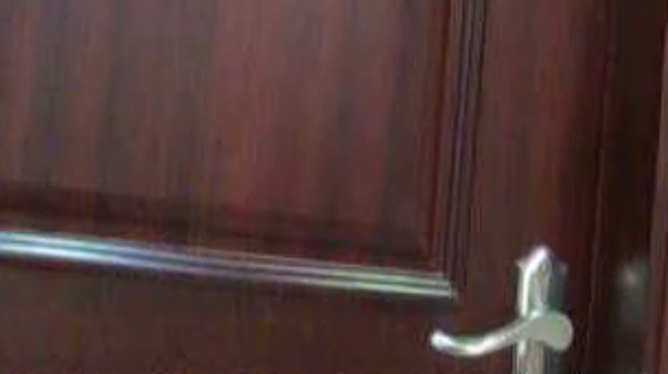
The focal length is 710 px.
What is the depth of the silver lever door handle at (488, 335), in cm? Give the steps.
True size ≈ 11.2 cm
Edges: (430, 340), (572, 329)
Size in pixels = √((572 − 430)² + (340 − 329)²) = 142 px
Depth = focal length × true size ÷ size in pixels = 710 × 11.2 ÷ 142 = 56.0 cm
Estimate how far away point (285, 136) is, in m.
0.570
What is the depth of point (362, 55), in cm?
58.1
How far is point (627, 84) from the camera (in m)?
0.572
